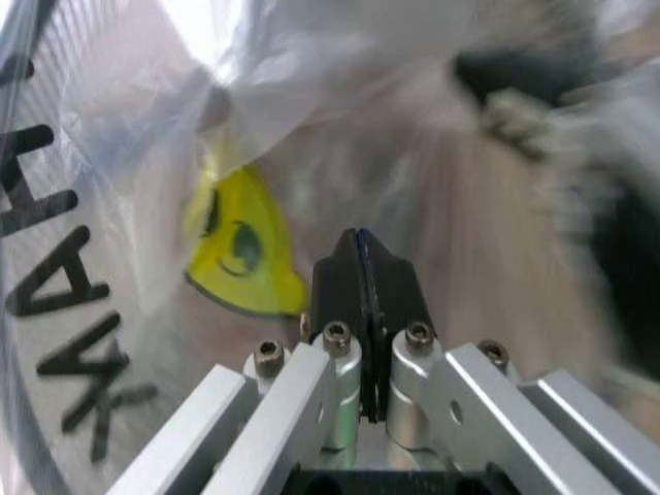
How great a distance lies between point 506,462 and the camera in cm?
6.2

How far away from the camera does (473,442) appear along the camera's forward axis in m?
0.071

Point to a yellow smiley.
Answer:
(240,246)

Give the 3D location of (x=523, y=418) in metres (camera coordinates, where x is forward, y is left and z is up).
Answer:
(0.062, -0.036, -0.023)

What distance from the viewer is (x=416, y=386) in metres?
0.087

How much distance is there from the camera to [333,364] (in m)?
0.081

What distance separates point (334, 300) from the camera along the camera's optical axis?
0.340ft

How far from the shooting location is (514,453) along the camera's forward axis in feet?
0.197

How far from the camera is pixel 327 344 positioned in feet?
0.286

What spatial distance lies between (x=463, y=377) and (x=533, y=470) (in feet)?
0.056

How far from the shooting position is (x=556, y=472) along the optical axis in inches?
2.22

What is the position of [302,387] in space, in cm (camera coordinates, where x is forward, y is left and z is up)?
(7.1, 0.5, -2.2)
